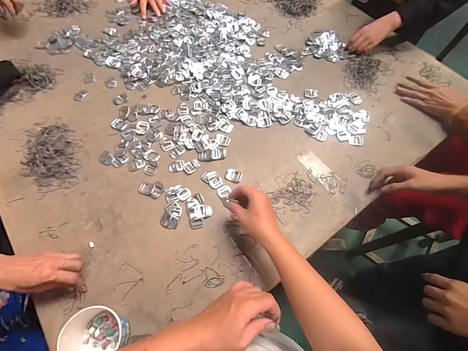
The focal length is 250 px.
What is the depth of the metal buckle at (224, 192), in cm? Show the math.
Edge pixels: (216, 191), (231, 191)
Real size ≈ 3.4 cm
Size in pixels = 231 - 216 = 15 px
Depth = focal length × real size / size in pixels = 250 × 3.4 / 15 = 56.7 cm
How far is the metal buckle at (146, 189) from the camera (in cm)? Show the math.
Edge pixels: (137, 188), (154, 188)
Real size ≈ 3.8 cm
Size in pixels = 154 - 137 = 17 px
Depth = focal length × real size / size in pixels = 250 × 3.8 / 17 = 55.9 cm
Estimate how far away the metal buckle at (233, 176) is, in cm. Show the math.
Edge pixels: (225, 172), (241, 179)
Real size ≈ 4.0 cm
Size in pixels = √((241 - 225)² + (179 - 172)²) = 17 px
Depth = focal length × real size / size in pixels = 250 × 4.0 / 17 = 58.8 cm
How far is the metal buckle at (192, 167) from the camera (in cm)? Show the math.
Edge pixels: (184, 172), (197, 160)
Real size ≈ 4.2 cm
Size in pixels = √((197 - 184)² + (172 - 160)²) = 18 px
Depth = focal length × real size / size in pixels = 250 × 4.2 / 18 = 58.3 cm
